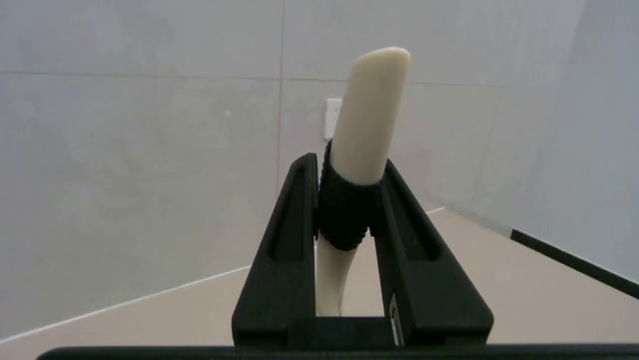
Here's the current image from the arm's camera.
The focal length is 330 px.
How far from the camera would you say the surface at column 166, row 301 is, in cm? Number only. 60.5
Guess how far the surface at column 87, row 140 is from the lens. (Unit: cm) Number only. 46.7
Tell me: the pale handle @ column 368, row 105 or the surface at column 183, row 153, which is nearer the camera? pale handle @ column 368, row 105
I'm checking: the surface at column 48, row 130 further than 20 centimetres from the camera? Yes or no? Yes
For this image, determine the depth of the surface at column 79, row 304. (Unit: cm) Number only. 53.9
